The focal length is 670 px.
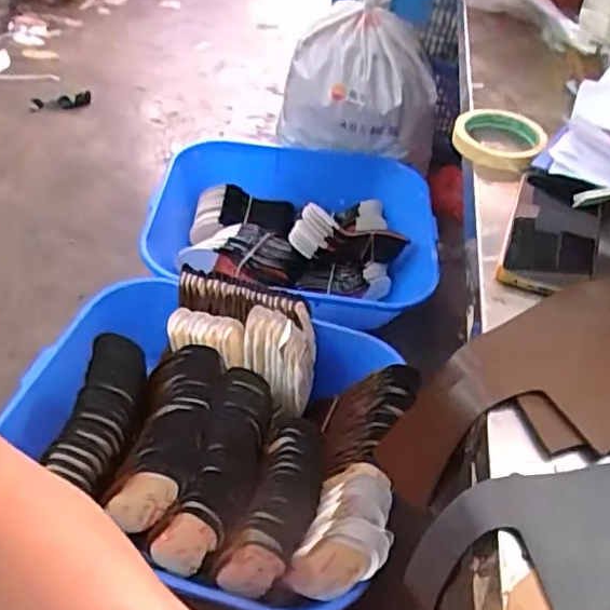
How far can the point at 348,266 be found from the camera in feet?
4.891

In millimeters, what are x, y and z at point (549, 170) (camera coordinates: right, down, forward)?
(230, -127, 616)

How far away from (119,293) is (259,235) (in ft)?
1.330

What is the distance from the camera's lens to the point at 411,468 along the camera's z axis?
1.725 ft

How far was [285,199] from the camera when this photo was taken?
1.728m

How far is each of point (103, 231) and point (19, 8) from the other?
129.6 cm

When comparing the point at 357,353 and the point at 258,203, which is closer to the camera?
the point at 357,353

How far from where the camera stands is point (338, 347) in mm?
1240

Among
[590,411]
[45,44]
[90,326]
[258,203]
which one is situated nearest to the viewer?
[590,411]

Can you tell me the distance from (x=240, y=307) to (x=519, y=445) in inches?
29.82

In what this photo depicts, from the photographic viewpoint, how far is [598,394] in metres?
0.436

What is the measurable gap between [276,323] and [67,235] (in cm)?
69.2

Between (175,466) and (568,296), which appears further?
(175,466)

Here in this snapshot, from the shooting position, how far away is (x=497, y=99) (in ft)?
2.468

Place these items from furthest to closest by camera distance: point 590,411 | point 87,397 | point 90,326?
point 90,326
point 87,397
point 590,411

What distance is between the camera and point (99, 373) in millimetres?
1002

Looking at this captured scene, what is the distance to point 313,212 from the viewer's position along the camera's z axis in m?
1.475

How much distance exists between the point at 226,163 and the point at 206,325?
0.732m

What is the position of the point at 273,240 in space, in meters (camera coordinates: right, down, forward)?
(-0.070, -0.148, 1.513)

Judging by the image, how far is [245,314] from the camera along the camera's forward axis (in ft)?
3.681

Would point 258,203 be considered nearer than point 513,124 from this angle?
No

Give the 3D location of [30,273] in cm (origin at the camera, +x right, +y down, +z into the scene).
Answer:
(-62.1, -7.2, 153.7)

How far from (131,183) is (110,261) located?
28.9 cm
